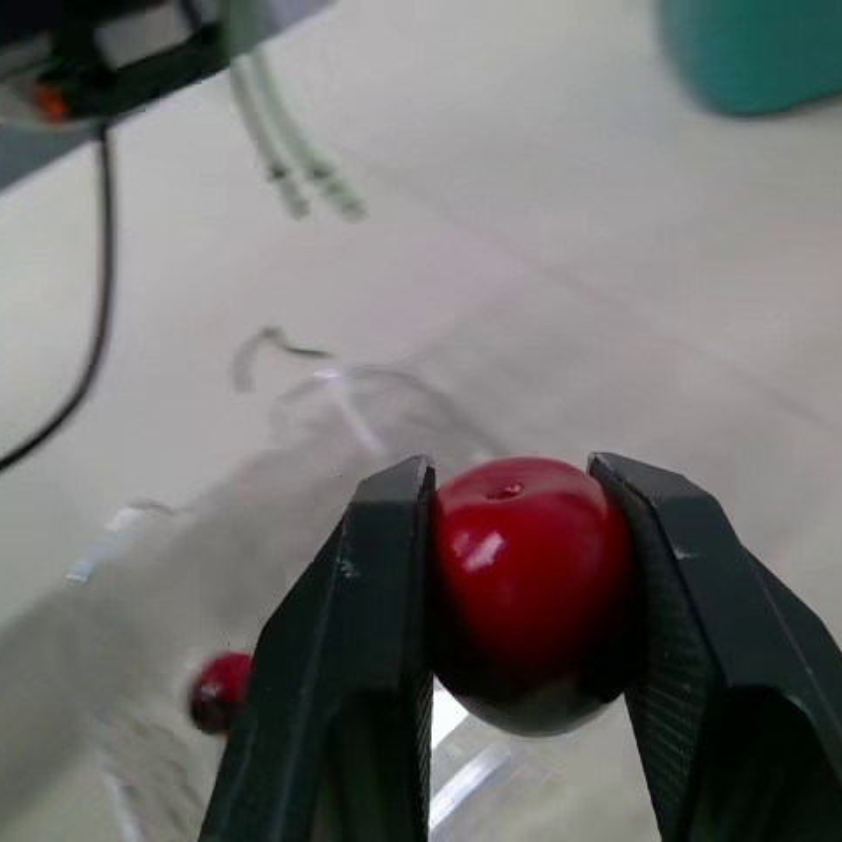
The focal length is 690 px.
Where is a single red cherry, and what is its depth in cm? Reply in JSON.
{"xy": [528, 581], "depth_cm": 7.1}
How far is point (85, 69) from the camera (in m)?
0.137
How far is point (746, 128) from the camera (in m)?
0.404
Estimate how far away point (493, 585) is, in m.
0.072
